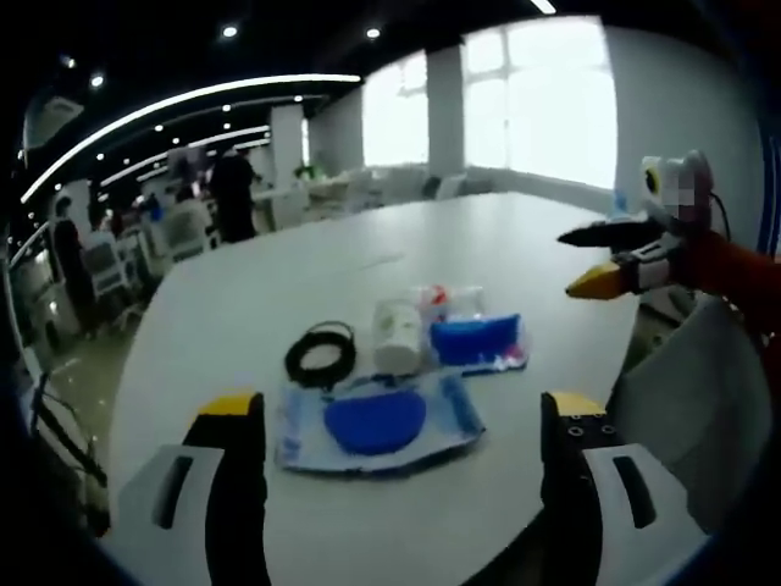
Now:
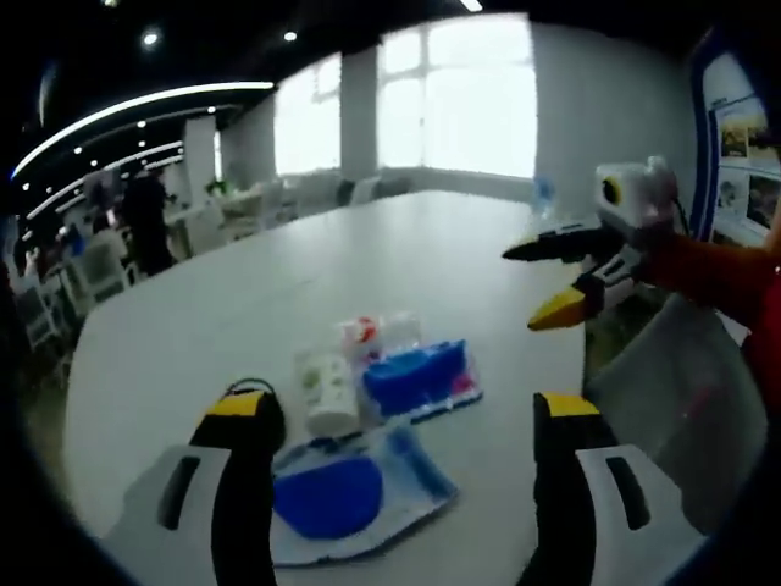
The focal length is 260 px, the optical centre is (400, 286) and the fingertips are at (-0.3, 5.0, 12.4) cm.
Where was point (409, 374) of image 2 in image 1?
[467, 333]
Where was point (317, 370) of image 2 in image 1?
[393, 316]
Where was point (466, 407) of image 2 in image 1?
[512, 371]
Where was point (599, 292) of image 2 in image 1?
[635, 267]
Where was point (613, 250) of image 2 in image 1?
[653, 238]
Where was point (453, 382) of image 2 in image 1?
[505, 349]
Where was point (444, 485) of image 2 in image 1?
[475, 424]
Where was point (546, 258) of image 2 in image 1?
[595, 245]
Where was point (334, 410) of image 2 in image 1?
[401, 344]
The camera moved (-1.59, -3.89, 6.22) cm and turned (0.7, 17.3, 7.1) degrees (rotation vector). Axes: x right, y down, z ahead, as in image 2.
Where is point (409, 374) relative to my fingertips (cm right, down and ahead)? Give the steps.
Same point in image 1: (467, 333)
Lens distortion: too large to triangulate
Estimated depth: about 28.5 cm
Right of the camera: about 1.0 cm
Down from the camera: about 10.1 cm
From the fingertips = (right, down, depth) - fingertips = (1.0, 10.1, 28.5) - (-0.3, 5.0, 12.4) = (1.3, 5.1, 16.1) cm
Is that point where the fingertips would close? no
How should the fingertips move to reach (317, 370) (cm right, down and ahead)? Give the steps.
Same point in image 1: (393, 316)
Lens distortion: too large to triangulate
Estimated depth: about 24.4 cm
Right of the camera: about -8.4 cm
Down from the camera: about 8.5 cm
From the fingertips = (right, down, depth) - fingertips = (-8.4, 8.5, 24.4) - (-0.3, 5.0, 12.4) = (-8.1, 3.5, 12.0) cm
Is that point where the fingertips would close? no
